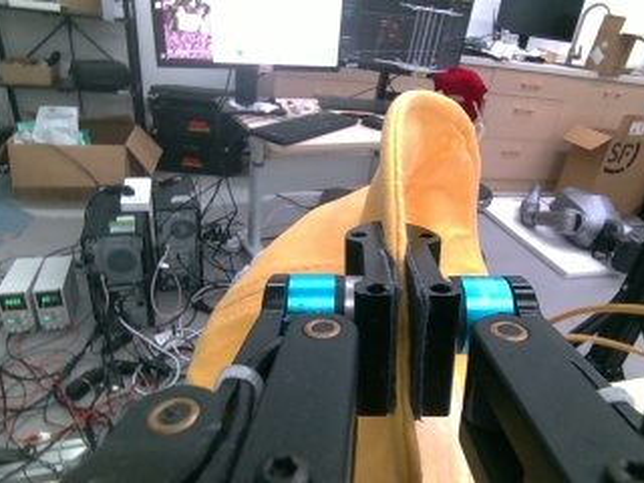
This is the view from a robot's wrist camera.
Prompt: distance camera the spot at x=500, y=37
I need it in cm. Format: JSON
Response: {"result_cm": 279.4}

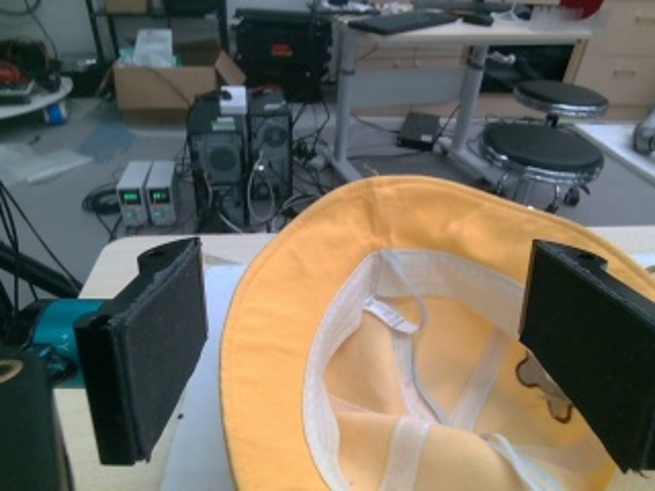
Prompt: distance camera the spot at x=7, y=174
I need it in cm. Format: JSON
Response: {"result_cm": 179.3}

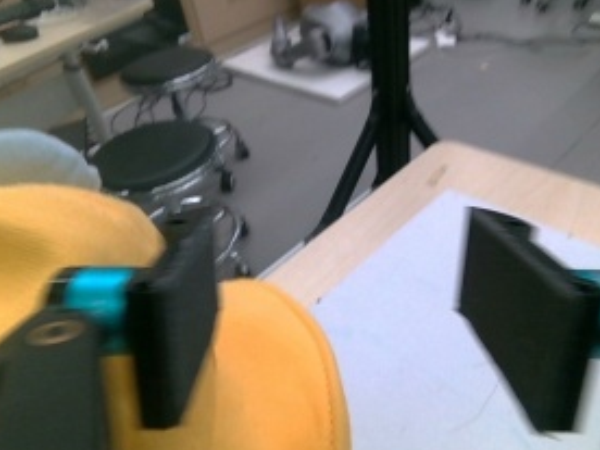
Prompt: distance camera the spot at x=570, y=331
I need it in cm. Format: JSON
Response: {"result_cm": 6.8}

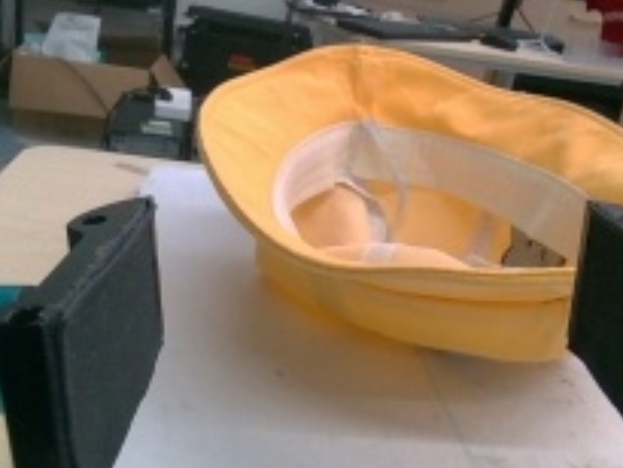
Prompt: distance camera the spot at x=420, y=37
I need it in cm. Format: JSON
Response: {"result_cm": 152.7}

